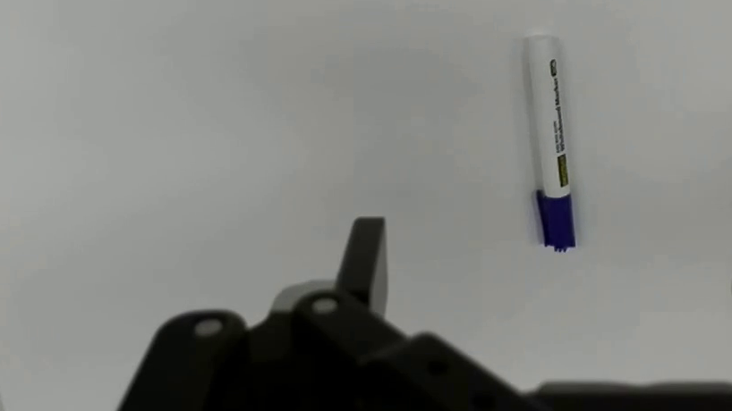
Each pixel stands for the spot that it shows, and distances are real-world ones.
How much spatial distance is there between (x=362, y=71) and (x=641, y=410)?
310 millimetres

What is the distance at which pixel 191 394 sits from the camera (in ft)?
0.321

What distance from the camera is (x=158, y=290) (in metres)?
0.466

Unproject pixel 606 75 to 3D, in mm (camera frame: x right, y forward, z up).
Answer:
(138, 360, 75)

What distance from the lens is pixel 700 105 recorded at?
361 millimetres

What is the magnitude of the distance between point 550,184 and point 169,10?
240 millimetres

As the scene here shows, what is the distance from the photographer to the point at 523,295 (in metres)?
0.429

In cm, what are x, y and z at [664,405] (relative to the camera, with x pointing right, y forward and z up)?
(4.2, 9.1, -2.8)

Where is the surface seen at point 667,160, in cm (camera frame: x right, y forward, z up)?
(18.1, 37.7, 2.7)

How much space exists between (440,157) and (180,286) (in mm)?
199

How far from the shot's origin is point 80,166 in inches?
17.08

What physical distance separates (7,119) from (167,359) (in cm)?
38.1

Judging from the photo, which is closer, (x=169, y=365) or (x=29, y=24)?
(x=169, y=365)

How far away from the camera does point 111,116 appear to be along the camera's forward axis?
0.416 meters

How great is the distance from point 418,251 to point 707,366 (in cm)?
21.7

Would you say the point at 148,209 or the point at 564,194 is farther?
the point at 148,209

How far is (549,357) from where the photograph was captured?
448 mm

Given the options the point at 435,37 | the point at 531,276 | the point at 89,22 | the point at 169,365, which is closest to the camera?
the point at 169,365

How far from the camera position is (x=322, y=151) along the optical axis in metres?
0.404

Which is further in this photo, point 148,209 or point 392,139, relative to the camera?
point 148,209

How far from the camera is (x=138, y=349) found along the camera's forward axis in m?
0.491

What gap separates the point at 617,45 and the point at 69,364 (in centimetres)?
43.3

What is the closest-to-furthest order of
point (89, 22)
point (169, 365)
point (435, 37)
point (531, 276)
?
point (169, 365) < point (435, 37) < point (89, 22) < point (531, 276)
